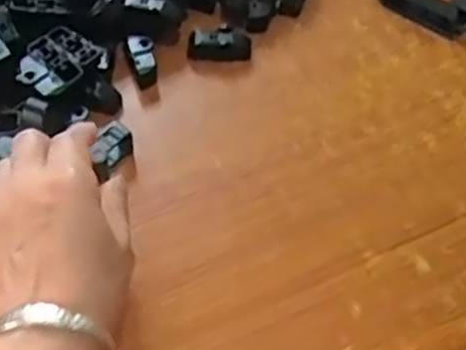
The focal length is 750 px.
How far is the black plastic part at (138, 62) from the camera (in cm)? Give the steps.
Endpoints: (136, 35), (144, 89)
Physical size ≈ 4.0 cm
Apparent size = √((144 − 136)² + (89 − 35)²) = 55 px
Depth = focal length × physical size / apparent size = 750 × 4.0 / 55 = 54.5 cm
